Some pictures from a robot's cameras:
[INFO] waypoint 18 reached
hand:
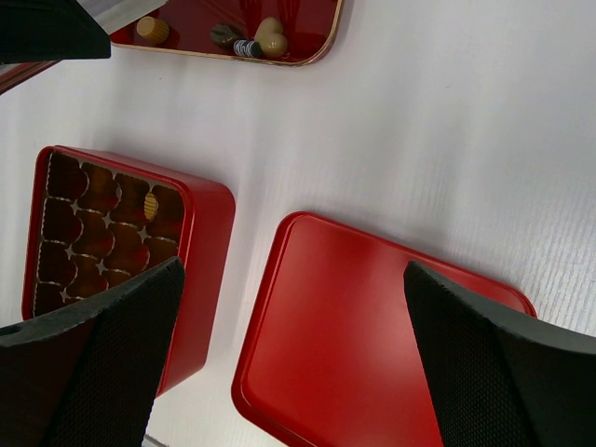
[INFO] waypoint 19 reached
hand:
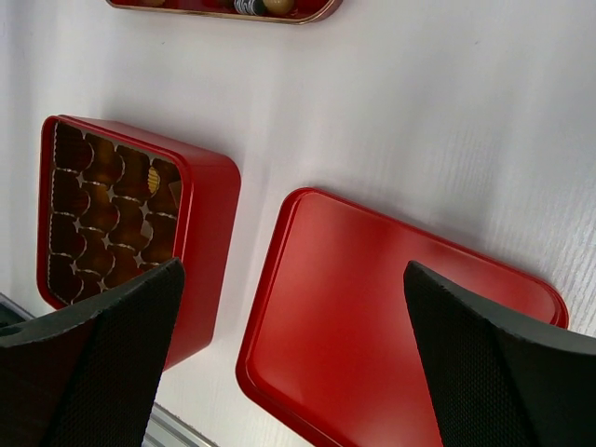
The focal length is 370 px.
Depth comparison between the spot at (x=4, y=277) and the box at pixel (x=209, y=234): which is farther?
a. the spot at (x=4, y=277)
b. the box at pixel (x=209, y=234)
a
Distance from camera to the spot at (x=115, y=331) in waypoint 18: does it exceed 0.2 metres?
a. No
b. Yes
a
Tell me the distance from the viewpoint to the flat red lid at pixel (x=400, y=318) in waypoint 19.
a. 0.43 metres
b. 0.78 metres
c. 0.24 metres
c
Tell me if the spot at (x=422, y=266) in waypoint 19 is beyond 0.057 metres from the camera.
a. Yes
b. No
a
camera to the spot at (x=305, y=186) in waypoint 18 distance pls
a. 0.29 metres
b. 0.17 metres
a
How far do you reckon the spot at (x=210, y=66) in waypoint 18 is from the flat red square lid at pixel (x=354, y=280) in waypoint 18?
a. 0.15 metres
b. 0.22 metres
b
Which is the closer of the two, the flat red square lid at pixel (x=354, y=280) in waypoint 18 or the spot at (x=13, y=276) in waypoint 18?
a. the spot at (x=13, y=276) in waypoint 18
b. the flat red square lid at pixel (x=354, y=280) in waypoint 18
b
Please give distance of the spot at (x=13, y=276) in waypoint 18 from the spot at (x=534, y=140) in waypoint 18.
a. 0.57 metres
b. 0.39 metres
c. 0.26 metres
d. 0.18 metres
a
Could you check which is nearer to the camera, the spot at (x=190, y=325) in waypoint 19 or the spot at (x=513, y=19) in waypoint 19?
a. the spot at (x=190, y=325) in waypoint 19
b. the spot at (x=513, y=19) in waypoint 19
b
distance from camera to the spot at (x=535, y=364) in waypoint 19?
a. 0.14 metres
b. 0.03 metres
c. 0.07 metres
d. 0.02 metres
c
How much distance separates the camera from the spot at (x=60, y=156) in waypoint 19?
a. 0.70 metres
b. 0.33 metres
b
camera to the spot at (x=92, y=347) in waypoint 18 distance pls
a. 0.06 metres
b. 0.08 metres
b
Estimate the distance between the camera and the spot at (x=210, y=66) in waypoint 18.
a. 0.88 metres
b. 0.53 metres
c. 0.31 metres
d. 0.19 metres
c
